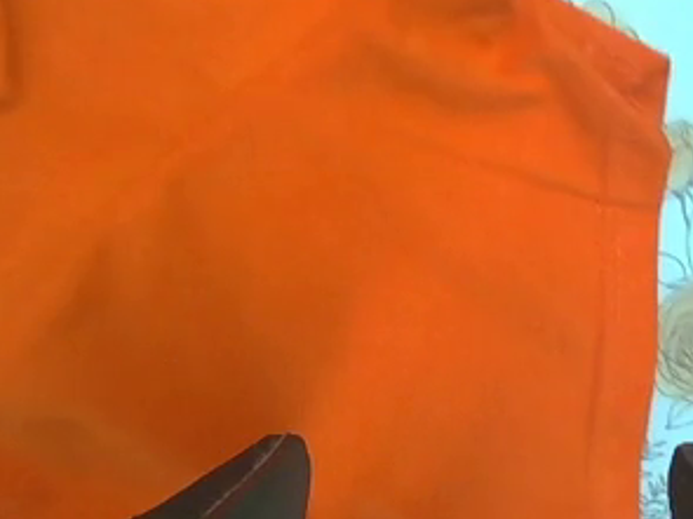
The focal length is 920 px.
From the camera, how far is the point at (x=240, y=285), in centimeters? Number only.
24.2
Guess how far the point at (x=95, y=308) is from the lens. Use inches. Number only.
9.3
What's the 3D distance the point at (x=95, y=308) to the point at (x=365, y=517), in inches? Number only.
3.6
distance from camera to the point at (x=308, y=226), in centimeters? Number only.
24.3
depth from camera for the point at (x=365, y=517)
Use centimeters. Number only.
25.8
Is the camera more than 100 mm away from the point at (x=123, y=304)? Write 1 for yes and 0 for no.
1
